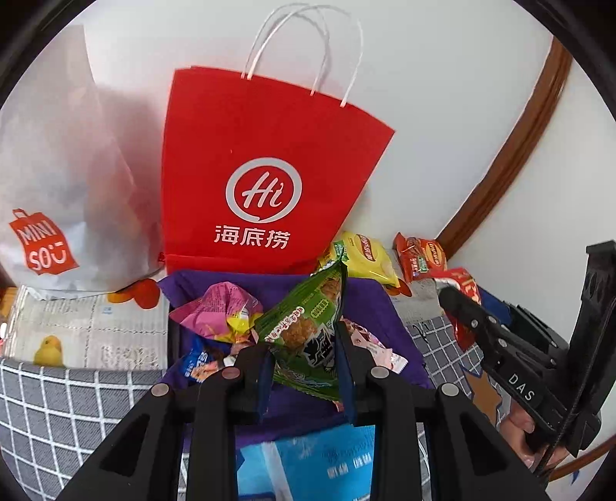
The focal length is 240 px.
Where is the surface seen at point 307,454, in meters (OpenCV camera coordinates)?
(0.003, 0.167, 0.163)

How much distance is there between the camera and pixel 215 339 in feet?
0.778

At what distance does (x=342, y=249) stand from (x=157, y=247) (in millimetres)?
305

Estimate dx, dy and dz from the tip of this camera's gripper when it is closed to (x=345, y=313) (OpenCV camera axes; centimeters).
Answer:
(6.7, 3.9, 24.2)

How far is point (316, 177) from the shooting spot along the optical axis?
0.249 metres

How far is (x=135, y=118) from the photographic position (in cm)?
19.7

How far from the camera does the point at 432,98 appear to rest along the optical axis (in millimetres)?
284

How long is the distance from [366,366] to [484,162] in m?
0.648

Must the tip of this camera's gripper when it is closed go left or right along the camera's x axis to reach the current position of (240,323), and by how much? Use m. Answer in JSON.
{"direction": "left", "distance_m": 0.064}

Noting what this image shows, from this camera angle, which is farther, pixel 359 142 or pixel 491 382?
pixel 491 382

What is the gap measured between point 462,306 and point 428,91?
36.4 cm

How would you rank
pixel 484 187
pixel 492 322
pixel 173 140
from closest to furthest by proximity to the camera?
pixel 492 322 < pixel 173 140 < pixel 484 187

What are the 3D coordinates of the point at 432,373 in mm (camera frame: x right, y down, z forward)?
(225, 185, 343)

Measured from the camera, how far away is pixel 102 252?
189mm

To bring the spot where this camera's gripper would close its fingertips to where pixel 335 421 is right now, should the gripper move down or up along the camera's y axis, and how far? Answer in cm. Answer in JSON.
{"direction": "down", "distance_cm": 12.7}

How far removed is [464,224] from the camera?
558mm

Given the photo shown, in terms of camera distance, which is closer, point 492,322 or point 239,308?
point 492,322

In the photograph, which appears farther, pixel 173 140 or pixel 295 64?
pixel 295 64

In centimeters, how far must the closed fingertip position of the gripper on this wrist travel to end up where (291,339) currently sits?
3.8

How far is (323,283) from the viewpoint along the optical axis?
12.1 cm

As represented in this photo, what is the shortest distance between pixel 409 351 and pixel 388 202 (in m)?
0.305

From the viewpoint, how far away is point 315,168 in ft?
0.784

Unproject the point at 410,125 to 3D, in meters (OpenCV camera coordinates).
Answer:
(0.184, -0.247, 0.326)

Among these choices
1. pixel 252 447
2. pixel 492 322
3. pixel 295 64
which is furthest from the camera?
pixel 295 64

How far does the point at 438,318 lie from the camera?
444 millimetres

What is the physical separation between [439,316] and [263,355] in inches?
19.24

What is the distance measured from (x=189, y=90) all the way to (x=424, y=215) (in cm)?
56.5
